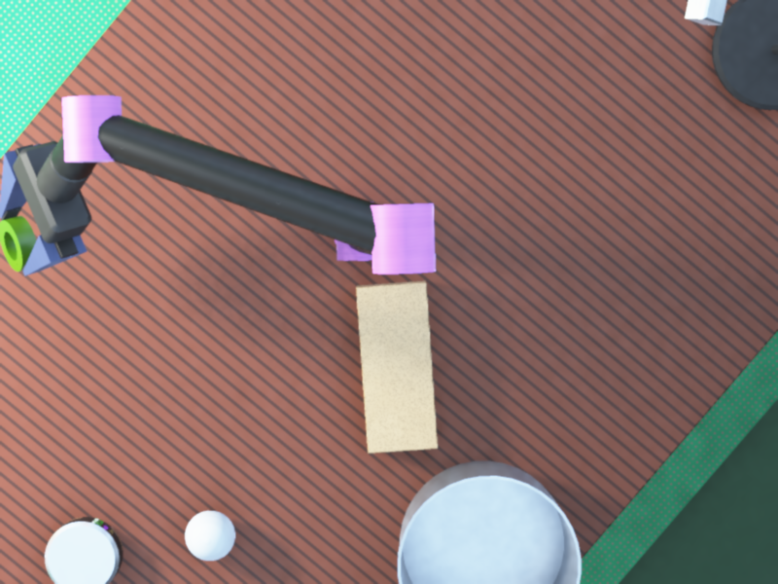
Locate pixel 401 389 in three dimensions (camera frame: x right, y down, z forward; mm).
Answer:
(14, 110, 1705)

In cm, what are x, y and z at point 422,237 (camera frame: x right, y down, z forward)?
(2.8, -4.5, 123.7)

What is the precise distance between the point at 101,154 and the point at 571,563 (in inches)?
28.49

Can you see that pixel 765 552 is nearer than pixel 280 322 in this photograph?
No

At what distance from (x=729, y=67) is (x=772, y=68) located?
0.048 meters

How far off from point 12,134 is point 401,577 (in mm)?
1092

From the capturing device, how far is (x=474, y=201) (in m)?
1.733

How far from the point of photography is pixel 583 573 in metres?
2.402

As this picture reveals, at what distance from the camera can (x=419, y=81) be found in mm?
1725

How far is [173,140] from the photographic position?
1309 mm

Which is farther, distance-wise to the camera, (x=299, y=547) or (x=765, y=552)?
(x=765, y=552)

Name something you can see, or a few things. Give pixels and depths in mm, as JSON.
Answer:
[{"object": "box", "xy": [397, 367], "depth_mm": 1703}, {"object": "ball", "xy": [210, 535], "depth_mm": 1699}]

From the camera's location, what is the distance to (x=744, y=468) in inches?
89.73

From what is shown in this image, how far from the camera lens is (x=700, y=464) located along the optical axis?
7.846 feet

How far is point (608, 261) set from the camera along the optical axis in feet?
5.697

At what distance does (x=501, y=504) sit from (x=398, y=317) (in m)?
0.253

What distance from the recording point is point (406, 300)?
1.699 meters

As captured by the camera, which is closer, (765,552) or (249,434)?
(249,434)
